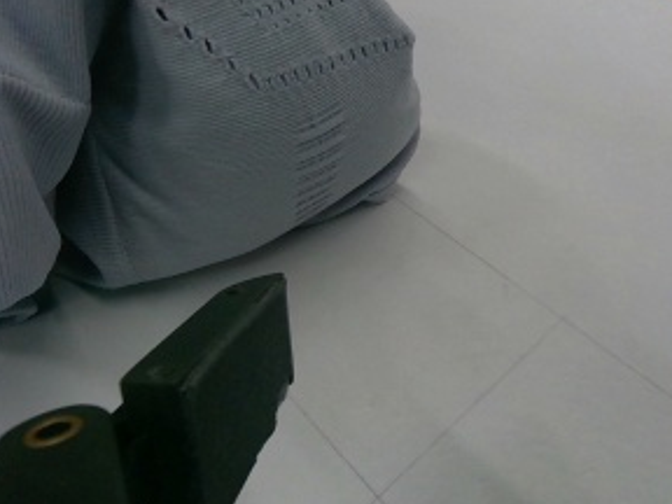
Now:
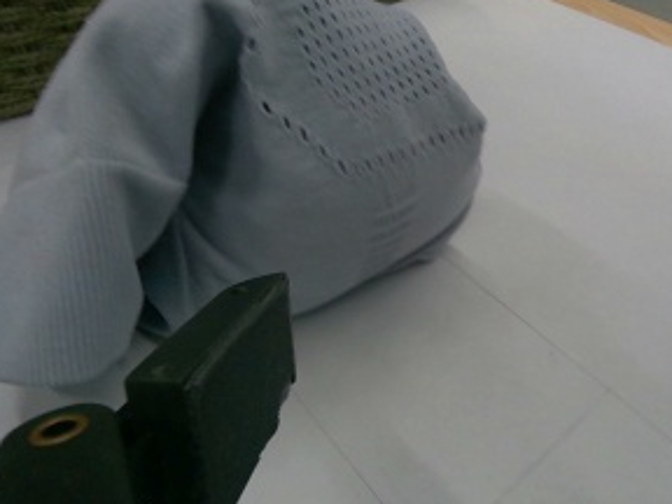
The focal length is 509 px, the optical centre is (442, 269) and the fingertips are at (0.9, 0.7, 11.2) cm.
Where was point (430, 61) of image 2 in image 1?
out of view
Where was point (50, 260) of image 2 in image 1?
out of view
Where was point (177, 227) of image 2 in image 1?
[96, 162]
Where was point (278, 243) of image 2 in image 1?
[199, 173]
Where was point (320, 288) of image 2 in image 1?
[254, 223]
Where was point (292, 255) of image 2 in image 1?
[217, 186]
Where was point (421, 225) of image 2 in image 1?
[356, 153]
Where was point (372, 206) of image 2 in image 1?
[293, 127]
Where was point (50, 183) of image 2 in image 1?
out of view
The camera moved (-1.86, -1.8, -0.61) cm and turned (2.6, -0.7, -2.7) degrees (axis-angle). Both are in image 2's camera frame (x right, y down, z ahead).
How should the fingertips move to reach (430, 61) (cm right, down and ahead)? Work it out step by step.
Match in image 1: out of view, so can't triangulate
Estimated depth ≈ 15.8 cm
Right of the camera = (x - centre x) * depth / focal length = (430 - 442) * 15.8 / 509 = -0.4 cm
Down from the camera = (y - centre y) * depth / focal length = (61 - 269) * 15.8 / 509 = -6.5 cm
Offset = (right, down, depth) - fingertips = (-0.4, -6.5, 15.8) - (0.9, 0.7, 11.2) = (-1.3, -7.2, 4.6) cm
Between the fingers? no
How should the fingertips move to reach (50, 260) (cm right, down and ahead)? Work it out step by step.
Match in image 1: out of view, so can't triangulate
Estimated depth ≈ 12.7 cm
Right of the camera = (x - centre x) * depth / focal length = (50 - 442) * 12.7 / 509 = -9.8 cm
Down from the camera = (y - centre y) * depth / focal length = (260 - 269) * 12.7 / 509 = -0.2 cm
Offset = (right, down, depth) - fingertips = (-9.8, -0.2, 12.7) - (0.9, 0.7, 11.2) = (-10.7, -0.9, 1.5) cm
Between the fingers? no
